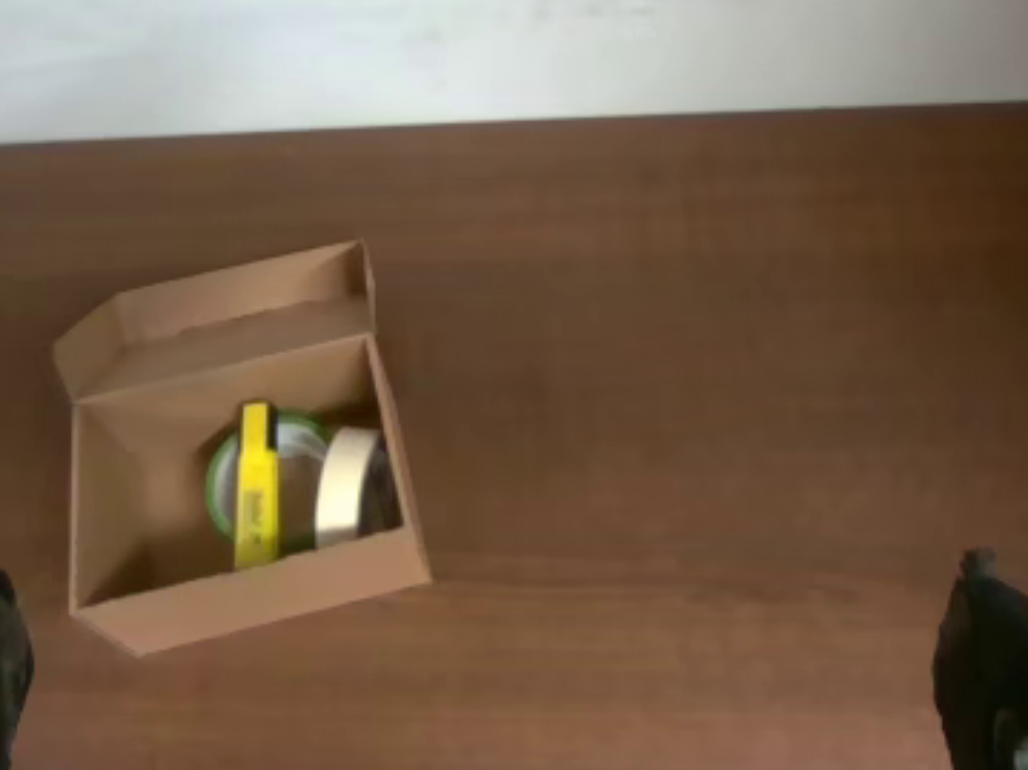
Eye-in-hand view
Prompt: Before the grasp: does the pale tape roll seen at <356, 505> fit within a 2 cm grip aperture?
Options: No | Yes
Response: No

